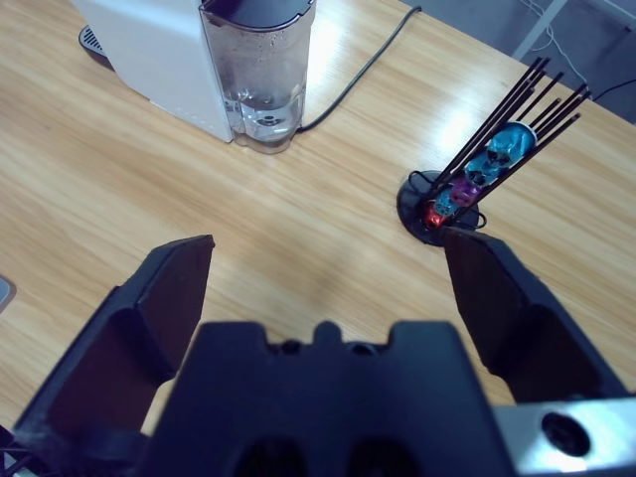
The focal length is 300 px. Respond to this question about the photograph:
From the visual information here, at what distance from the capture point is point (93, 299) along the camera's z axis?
1.014 feet

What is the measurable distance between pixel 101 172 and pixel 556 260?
593mm

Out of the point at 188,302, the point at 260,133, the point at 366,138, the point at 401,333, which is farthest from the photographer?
the point at 366,138

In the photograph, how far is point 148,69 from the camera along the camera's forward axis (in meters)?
0.329

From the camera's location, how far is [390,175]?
40.5 cm

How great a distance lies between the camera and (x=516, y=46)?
1704 mm

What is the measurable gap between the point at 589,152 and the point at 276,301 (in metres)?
0.536

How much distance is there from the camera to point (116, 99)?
38.9cm

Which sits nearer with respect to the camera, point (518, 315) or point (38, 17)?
point (518, 315)

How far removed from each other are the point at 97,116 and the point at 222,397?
474mm

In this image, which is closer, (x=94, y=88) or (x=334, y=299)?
(x=334, y=299)

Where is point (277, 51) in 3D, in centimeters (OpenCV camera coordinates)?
(-4.2, -17.6, 25.7)

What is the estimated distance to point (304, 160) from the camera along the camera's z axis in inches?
15.60

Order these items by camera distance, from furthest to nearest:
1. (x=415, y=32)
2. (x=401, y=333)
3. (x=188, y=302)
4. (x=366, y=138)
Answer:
(x=415, y=32) → (x=366, y=138) → (x=188, y=302) → (x=401, y=333)

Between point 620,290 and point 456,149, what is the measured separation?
294mm

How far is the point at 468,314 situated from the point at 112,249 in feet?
1.199

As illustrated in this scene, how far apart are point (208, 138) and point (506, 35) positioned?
2152 mm

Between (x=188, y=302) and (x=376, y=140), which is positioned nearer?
(x=188, y=302)

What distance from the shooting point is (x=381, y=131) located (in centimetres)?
42.6

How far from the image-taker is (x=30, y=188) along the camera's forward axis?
13.28 inches

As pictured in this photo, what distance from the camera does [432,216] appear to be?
350mm

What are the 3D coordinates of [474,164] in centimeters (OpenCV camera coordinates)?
(13.3, -7.9, 26.4)

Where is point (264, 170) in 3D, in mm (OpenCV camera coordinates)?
(-80, -106, 384)
